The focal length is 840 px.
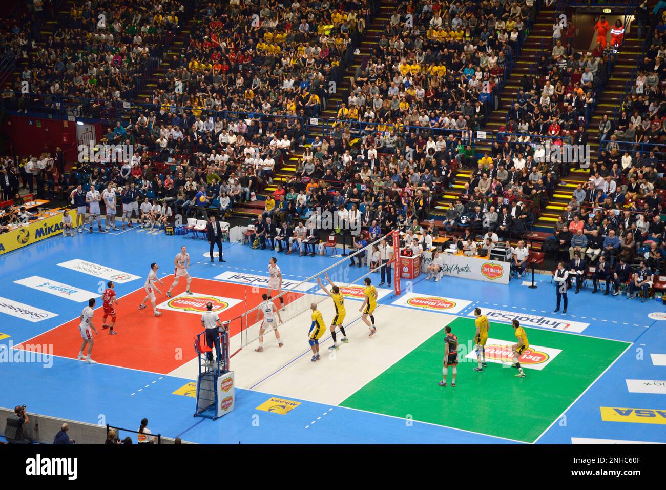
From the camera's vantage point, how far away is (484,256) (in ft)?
99.2

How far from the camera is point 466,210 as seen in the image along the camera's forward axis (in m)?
33.1

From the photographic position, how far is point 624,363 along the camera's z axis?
22.9 metres

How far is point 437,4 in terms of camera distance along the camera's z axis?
41.7m

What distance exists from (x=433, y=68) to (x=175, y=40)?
1742 centimetres

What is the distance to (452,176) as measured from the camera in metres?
35.8

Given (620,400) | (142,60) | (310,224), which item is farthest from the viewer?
(142,60)

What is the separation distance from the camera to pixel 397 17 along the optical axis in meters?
43.1

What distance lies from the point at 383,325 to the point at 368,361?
293 cm

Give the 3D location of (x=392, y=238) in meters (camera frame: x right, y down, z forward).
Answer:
(2.22, -0.24, 31.38)

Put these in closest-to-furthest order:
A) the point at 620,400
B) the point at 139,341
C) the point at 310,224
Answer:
the point at 620,400 → the point at 139,341 → the point at 310,224

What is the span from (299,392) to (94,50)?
33.3m

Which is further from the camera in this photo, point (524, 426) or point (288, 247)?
point (288, 247)

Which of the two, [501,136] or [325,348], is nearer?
[325,348]

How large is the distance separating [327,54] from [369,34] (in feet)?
9.88

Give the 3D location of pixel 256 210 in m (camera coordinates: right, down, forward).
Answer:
(-3.39, -1.53, 37.28)

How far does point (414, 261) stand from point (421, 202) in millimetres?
4084

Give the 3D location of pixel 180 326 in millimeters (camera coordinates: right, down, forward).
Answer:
(-4712, 2511, 26031)

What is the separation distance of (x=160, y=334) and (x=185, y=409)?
213 inches

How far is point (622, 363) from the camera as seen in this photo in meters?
22.9

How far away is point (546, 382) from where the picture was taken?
21.8 meters

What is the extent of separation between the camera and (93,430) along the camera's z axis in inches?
693
